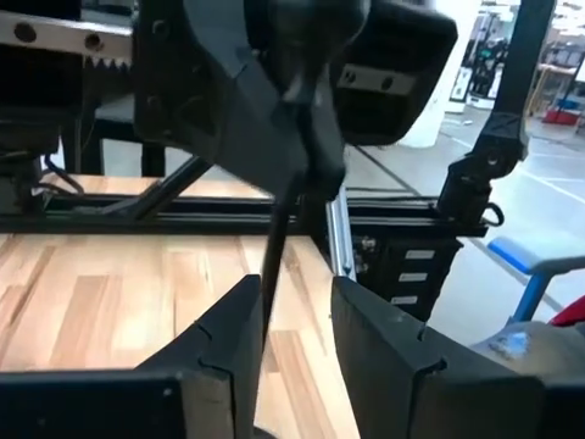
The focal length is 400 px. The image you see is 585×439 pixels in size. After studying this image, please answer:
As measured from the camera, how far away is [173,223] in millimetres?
472

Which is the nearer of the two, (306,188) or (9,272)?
(306,188)

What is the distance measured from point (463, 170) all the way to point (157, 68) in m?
0.587

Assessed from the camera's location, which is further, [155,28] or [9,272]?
[9,272]

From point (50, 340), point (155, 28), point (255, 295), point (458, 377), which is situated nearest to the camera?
point (458, 377)

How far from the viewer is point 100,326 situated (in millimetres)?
315

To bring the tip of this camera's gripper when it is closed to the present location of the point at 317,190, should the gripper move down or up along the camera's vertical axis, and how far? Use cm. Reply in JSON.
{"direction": "up", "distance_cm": 2.7}

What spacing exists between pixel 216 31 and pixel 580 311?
1003 mm

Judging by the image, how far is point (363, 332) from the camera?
8.1cm

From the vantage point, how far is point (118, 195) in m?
0.511

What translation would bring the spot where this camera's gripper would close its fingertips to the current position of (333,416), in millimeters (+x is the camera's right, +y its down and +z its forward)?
(27, 121, 172)

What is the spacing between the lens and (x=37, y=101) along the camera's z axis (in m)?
0.132

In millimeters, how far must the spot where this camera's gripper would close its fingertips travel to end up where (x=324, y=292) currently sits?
313

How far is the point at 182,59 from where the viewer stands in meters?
0.128

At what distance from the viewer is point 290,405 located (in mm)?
282

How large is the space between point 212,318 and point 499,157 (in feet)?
2.050

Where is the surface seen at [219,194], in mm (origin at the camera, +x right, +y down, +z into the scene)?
(-110, -37, 586)

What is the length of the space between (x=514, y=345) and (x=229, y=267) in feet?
1.616

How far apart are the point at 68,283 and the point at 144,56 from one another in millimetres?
306

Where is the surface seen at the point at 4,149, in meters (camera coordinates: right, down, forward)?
(-0.305, -0.074, 0.393)

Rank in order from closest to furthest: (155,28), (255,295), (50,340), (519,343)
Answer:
(255,295) → (155,28) → (50,340) → (519,343)

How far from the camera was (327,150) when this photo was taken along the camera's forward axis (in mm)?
94

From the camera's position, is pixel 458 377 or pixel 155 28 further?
pixel 155 28

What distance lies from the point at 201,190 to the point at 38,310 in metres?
0.309

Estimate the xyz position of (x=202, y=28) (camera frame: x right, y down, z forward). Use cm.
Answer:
(-2.5, -5.3, 10.8)

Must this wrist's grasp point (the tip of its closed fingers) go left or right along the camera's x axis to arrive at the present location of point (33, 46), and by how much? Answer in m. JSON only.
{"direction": "left", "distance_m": 0.088}

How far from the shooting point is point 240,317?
7.8 cm
